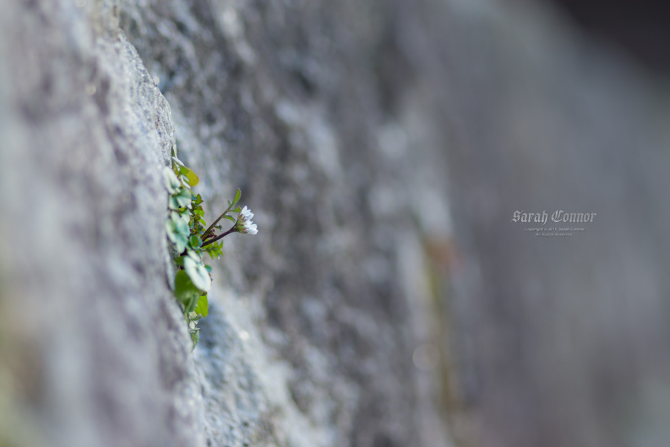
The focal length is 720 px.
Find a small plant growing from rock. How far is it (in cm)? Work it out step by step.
Location: (196, 240)
Edges: (175, 147), (195, 345)
Apparent span = sqrt((195 - 175)**2 + (345 - 147)**2) = 199 px
Physical span ~ 7.1 cm
Distance from the camera = focal length * physical span / apparent span = 720 * 7.1 / 199 = 25.7 cm
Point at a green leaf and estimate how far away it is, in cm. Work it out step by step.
Location: (186, 291)
Edges: (179, 270), (192, 311)
Apparent span = sqrt((192 - 179)**2 + (311 - 270)**2) = 43 px
Physical span ~ 1.5 cm
Distance from the camera = focal length * physical span / apparent span = 720 * 1.5 / 43 = 25.1 cm
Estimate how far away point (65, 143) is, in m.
0.200
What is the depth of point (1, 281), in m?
0.175
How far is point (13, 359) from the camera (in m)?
0.175
